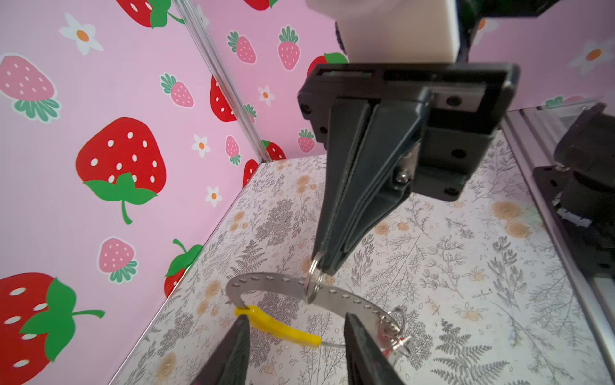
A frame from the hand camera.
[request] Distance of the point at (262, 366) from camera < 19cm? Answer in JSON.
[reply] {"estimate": false}
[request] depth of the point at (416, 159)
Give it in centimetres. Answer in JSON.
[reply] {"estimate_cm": 11.5}
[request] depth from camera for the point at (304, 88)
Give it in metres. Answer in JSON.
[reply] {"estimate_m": 0.129}
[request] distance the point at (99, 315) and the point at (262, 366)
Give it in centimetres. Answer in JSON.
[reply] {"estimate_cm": 36.7}
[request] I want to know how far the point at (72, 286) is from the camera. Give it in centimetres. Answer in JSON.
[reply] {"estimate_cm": 41.2}
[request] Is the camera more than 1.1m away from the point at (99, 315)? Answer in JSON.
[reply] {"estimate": false}
